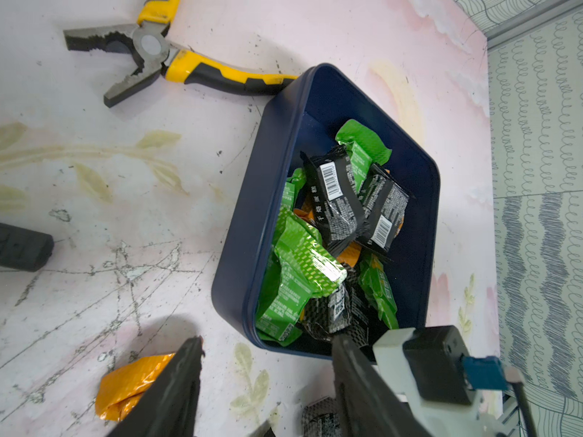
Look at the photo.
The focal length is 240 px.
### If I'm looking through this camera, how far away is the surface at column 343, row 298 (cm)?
About 20.0 centimetres from the camera.

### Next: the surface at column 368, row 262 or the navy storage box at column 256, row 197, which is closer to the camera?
The navy storage box at column 256, row 197, I think.

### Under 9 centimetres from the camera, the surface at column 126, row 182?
No

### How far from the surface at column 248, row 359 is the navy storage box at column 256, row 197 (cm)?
It's about 12.1 centimetres.

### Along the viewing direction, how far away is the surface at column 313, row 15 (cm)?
25.1 centimetres from the camera.

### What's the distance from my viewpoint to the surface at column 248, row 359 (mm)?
Close to 194 millimetres.

